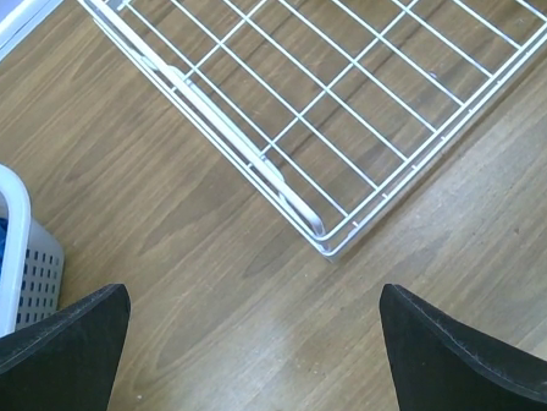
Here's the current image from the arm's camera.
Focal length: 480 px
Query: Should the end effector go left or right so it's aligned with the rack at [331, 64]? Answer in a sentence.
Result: Measured against the claw, the rack at [331, 64] lies right.
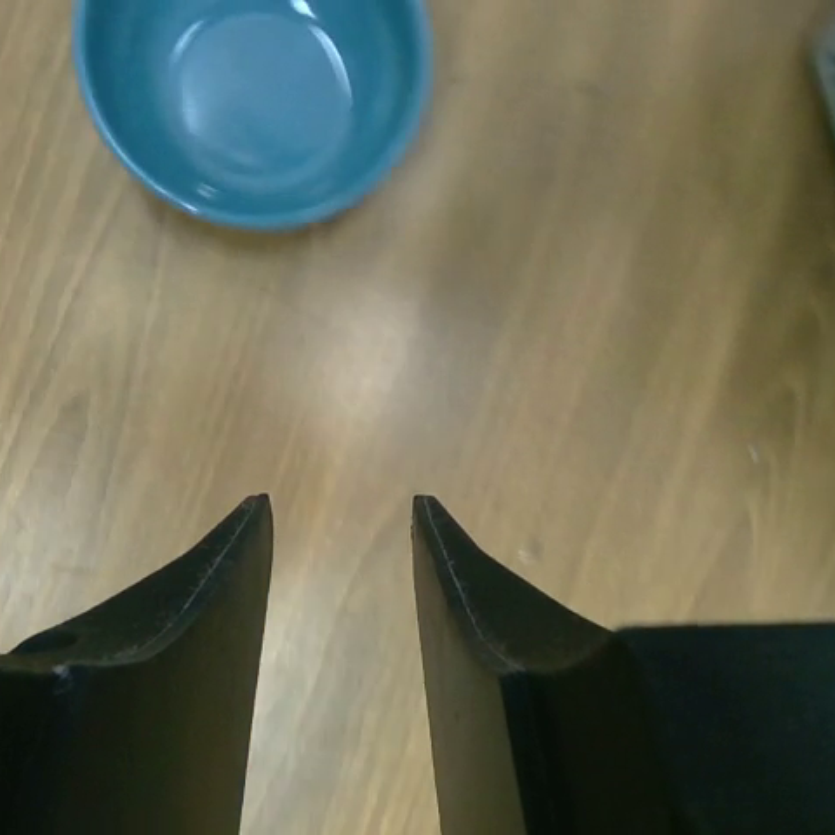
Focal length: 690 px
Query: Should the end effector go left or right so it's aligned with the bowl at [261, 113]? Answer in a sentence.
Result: Measured against the claw, the bowl at [261, 113] lies left.
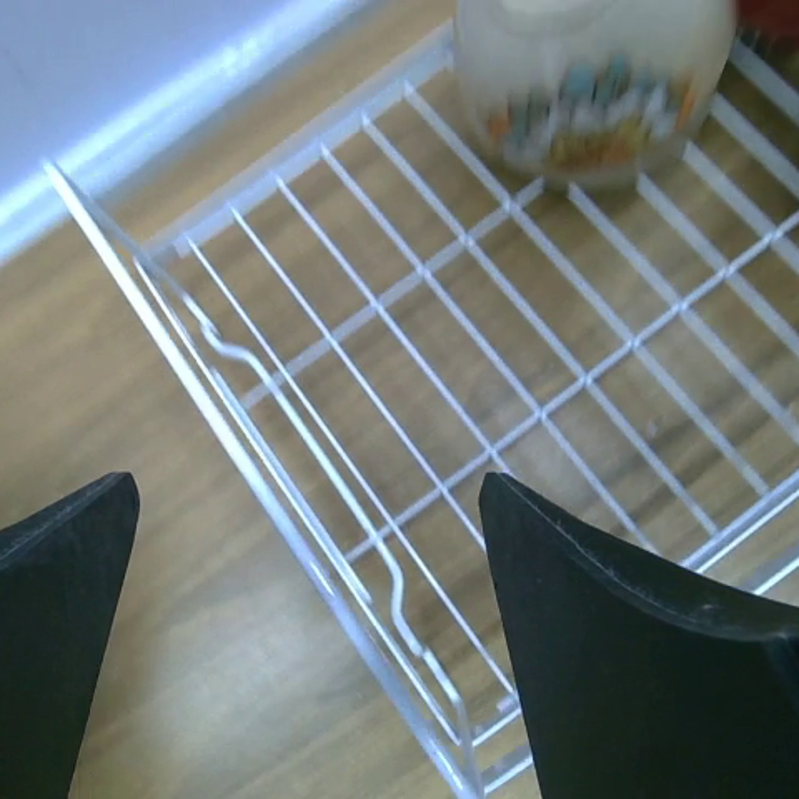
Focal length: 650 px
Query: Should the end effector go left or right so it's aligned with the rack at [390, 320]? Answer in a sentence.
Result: Measured against the claw, the rack at [390, 320] lies right.
